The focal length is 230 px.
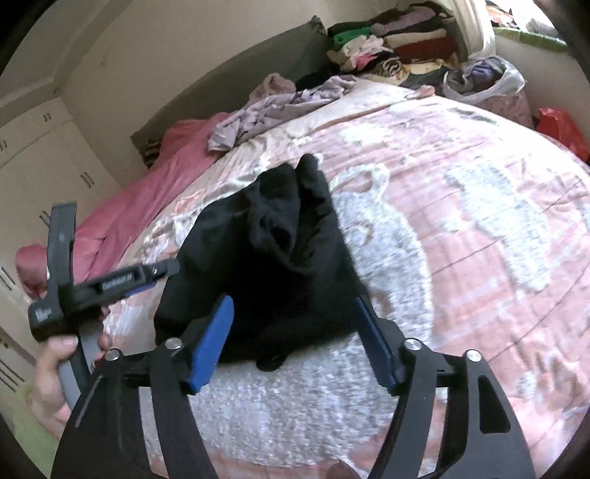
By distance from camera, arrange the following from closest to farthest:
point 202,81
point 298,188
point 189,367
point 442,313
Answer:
point 189,367
point 442,313
point 298,188
point 202,81

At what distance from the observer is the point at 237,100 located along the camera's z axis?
1.548m

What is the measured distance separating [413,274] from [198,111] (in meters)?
2.069

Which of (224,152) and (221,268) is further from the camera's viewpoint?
(224,152)

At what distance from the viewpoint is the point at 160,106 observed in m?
1.707

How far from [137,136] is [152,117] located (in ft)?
0.814

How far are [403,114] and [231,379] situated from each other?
531 mm

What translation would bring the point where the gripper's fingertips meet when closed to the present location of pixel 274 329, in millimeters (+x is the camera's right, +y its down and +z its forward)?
(-14, 23, 17)

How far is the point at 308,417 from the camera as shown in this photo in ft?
0.383

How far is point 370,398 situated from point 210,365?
0.329 ft

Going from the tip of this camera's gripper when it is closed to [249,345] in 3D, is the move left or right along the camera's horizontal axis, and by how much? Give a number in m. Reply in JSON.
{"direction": "left", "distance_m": 0.034}

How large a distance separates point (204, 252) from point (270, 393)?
0.478ft

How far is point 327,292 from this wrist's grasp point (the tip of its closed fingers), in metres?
0.027

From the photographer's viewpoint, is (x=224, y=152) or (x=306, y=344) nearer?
(x=306, y=344)

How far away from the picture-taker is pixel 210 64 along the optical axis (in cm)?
151.1

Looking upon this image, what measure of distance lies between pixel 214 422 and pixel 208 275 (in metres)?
0.131

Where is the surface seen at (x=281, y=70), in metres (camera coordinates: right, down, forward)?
(-0.091, -1.381, 1.437)

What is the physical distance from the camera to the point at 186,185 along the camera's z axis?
0.856m

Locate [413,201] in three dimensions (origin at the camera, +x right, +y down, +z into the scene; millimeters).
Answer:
(123, -41, 206)

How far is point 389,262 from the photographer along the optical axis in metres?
0.169

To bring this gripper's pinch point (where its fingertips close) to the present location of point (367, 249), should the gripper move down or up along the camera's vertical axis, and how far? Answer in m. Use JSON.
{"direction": "up", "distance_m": 0.030}

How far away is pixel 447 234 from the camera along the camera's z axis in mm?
155

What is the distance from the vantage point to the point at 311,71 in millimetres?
1447

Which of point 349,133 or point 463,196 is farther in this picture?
point 349,133

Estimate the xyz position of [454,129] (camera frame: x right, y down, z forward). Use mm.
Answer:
(261, -183, 264)

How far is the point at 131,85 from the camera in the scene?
1493mm

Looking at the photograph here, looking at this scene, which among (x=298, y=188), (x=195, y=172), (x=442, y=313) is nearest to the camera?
(x=442, y=313)
